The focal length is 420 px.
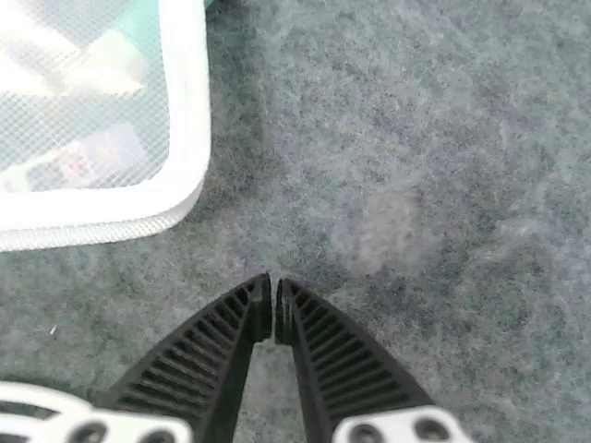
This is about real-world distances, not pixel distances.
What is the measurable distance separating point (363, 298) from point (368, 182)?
0.148 feet

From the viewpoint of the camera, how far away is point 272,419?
0.14 m

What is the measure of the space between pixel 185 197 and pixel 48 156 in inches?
2.81

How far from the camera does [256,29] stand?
0.17 m

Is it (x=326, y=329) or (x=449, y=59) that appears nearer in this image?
(x=326, y=329)

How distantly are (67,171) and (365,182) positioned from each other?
0.11 meters

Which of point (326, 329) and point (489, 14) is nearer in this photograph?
point (326, 329)

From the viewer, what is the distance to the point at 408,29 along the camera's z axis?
0.593 ft

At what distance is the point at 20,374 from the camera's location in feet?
0.44

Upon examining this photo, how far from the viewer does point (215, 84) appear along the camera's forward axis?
16.5cm

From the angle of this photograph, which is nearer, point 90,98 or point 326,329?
point 326,329

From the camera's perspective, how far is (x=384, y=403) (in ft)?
0.26

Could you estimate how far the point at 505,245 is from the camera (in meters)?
0.16

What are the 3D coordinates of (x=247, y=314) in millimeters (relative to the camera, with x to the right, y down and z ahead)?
(-15, 24, 109)

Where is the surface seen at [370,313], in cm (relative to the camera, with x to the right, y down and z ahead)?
(2.4, 3.3, 15.0)

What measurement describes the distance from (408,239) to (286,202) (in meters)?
0.05

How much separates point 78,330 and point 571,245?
7.26 inches

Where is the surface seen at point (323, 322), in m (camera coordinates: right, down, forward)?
(0.005, 0.025, 0.105)

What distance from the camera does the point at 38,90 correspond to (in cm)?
15.8

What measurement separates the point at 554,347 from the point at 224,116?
151 millimetres

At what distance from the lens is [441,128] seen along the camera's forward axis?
171 millimetres
